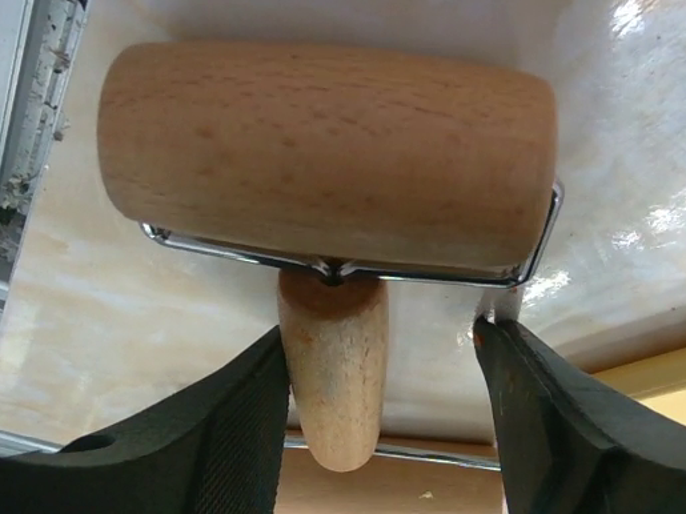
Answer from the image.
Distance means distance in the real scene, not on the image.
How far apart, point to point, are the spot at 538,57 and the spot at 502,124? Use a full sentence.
The real-world distance between the spot at 538,57 and the spot at 502,124 is approximately 0.6 in.

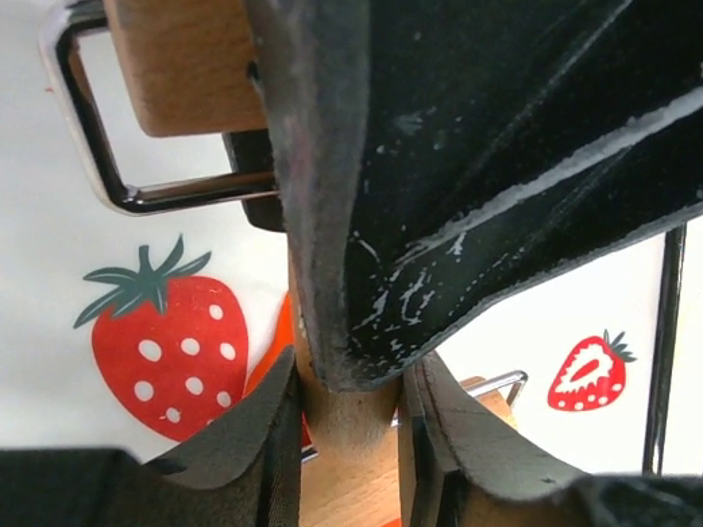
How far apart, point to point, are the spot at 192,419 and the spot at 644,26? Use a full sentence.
The real-world distance between the spot at 192,419 and the spot at 644,26 is approximately 6.6 in.

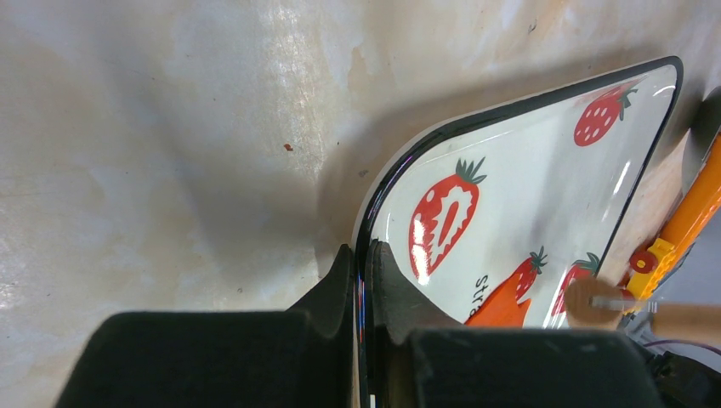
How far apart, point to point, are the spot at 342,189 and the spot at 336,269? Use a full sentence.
The real-world distance between the spot at 342,189 and the spot at 336,269 is approximately 1.5 in.

